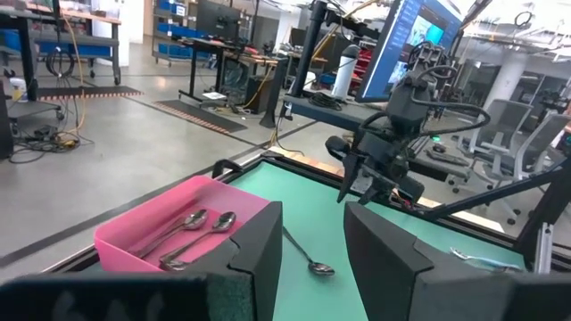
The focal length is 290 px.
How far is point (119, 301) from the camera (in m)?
0.036
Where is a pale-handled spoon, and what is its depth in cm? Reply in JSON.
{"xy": [193, 222], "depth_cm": 54.9}
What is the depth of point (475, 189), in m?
3.493
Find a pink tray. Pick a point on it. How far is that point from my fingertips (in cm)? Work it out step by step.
Where the fingertips would meet: pixel (314, 213), depth ~ 11.0 cm
Pink tray: pixel (129, 231), depth ~ 46.2 cm
Forward = object depth - fingertip depth = 46.2 - 11.0 = 35.2 cm
Right of the fingertips ~ -26.5 cm
Down from the fingertips ~ 9.1 cm
Total distance = sqrt(forward**2 + right**2 + down**2) = sqrt(35.2**2 + (-26.5)**2 + 9.1**2) = 45.0 cm
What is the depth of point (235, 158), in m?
3.131
